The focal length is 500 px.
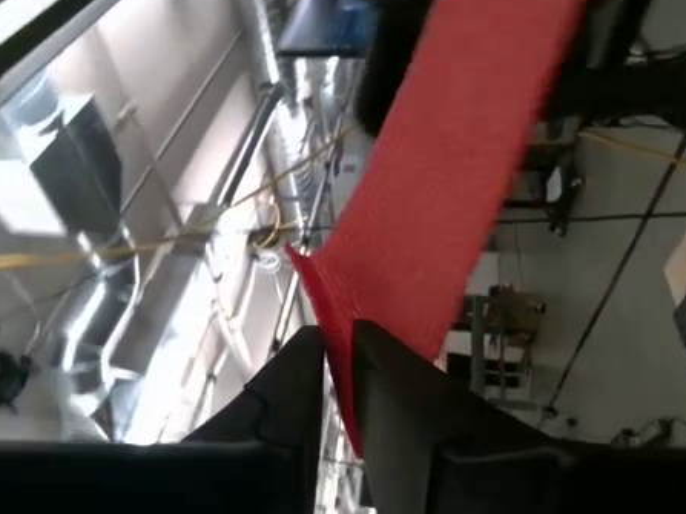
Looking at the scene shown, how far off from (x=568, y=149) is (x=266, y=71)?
278.1 centimetres

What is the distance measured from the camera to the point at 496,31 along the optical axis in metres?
0.148

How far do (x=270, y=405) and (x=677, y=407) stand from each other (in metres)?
3.032

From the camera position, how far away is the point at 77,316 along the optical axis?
216.6 cm

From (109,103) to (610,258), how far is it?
3354 mm

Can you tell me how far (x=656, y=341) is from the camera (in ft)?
9.136

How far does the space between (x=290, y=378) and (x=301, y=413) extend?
1.1cm

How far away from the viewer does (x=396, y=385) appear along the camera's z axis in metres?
0.077

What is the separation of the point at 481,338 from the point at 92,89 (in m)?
3.854

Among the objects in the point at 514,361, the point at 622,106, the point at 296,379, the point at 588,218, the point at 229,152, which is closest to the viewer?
the point at 296,379

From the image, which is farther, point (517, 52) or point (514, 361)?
point (514, 361)

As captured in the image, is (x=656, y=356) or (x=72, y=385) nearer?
(x=72, y=385)

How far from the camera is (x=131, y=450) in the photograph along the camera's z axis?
0.033 m

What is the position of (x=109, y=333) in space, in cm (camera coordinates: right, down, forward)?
(-111.6, 36.7, 227.4)

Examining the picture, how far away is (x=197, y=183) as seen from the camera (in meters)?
3.810

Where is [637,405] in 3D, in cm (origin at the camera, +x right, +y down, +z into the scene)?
(164.0, 83.6, 293.3)

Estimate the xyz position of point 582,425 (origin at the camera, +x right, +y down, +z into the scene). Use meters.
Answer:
(1.697, 1.208, 3.707)

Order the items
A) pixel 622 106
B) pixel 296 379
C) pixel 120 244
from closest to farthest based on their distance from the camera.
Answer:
pixel 296 379, pixel 622 106, pixel 120 244

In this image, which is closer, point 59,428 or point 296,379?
point 296,379

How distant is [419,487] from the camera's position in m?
0.069

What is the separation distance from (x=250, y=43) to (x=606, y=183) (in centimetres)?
313.0

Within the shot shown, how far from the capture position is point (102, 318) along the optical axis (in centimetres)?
224.4

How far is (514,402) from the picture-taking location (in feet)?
15.164
